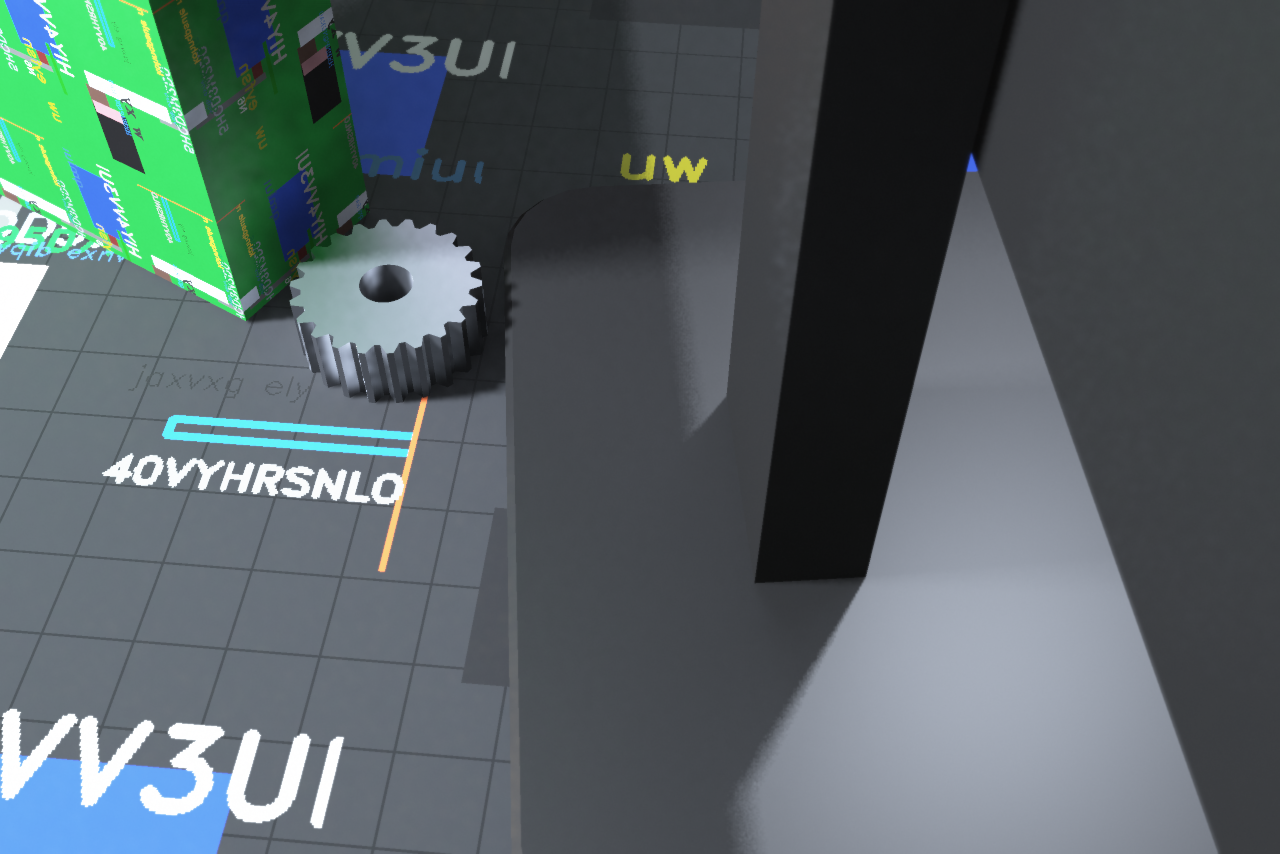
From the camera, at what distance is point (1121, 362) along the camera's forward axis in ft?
0.532

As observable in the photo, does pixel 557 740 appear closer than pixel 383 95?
Yes

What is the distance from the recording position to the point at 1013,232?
19.8cm

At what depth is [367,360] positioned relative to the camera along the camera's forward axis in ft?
1.100

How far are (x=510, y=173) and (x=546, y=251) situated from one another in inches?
1.86

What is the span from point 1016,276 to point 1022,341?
0.518 feet

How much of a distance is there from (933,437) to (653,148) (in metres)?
0.138

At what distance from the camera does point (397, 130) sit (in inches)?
16.44

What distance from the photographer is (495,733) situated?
28.9 centimetres

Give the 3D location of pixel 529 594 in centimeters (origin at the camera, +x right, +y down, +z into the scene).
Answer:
(-2.4, 3.7, 30.0)

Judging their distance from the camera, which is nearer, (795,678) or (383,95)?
(795,678)

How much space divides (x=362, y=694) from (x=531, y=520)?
0.054 metres

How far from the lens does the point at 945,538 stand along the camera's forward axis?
12.21 inches

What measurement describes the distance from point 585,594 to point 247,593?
0.078m

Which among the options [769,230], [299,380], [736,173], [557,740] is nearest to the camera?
[769,230]

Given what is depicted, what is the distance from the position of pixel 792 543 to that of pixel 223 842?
13.1 centimetres

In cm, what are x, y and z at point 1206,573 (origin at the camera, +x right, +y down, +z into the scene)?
(5.9, 1.5, 14.3)

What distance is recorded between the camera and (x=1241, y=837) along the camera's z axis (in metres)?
0.138

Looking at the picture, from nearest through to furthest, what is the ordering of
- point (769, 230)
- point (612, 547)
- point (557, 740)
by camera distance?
point (769, 230) → point (557, 740) → point (612, 547)

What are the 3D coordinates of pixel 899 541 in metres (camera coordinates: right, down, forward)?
(0.059, 0.026, 0.310)

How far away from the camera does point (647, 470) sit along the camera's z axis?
0.322 m

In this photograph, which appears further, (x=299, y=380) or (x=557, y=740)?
(x=299, y=380)

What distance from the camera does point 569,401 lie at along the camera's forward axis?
1.100ft
